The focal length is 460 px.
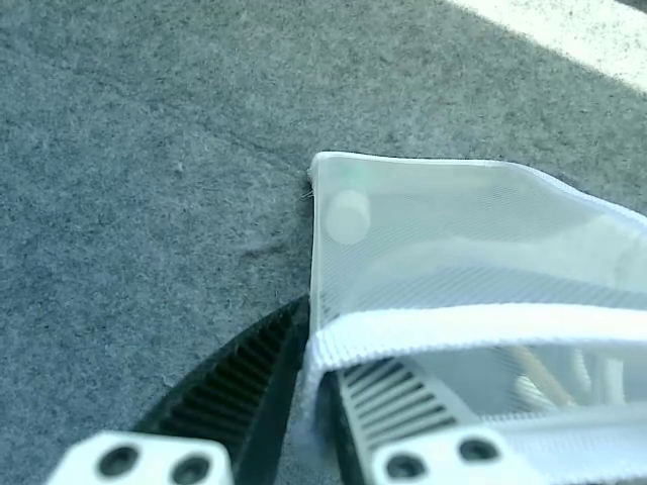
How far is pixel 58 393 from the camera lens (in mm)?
273

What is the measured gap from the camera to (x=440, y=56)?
1.002ft

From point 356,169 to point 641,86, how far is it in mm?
199

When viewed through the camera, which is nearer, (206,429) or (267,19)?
(206,429)

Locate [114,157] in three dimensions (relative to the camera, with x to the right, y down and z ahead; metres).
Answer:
(-0.135, -0.055, 0.296)

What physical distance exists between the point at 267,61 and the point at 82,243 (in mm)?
167

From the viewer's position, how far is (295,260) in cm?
28.5

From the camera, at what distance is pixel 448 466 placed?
0.070m

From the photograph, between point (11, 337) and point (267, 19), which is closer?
point (11, 337)

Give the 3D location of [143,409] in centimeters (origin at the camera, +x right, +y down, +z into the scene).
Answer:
(-10.7, 9.9, 27.2)

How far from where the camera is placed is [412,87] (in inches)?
11.89

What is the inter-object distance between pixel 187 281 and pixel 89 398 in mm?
89

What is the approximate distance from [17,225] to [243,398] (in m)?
0.266

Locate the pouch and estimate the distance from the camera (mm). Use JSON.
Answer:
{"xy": [466, 244], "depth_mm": 264}

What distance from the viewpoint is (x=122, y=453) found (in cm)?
7.5

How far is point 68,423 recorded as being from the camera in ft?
0.888

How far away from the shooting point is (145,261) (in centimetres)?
28.6
